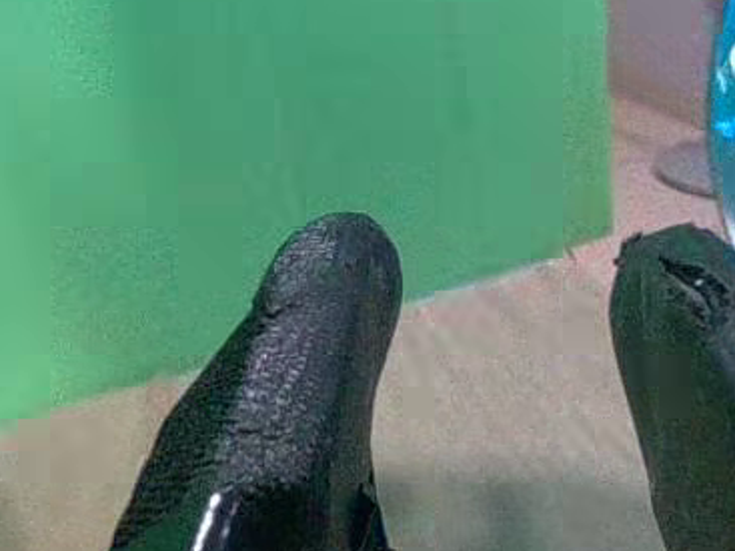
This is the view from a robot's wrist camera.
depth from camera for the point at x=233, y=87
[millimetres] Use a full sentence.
The camera sees the point at x=233, y=87 at a depth of 348 mm.
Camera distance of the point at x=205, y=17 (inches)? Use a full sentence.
The distance between the lens and the point at x=205, y=17 is 13.1 in.
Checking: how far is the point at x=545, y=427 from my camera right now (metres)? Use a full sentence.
The z-distance from the camera to the point at x=545, y=427 is 0.309 m.
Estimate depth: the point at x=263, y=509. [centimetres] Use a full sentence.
Relative to the camera, the point at x=263, y=509 sits at a depth of 6.0 cm.
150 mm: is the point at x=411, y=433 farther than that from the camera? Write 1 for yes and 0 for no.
1
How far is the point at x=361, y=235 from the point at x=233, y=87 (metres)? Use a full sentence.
A string stretched from the point at x=361, y=235 to the point at x=233, y=87 would measure 0.277 m.
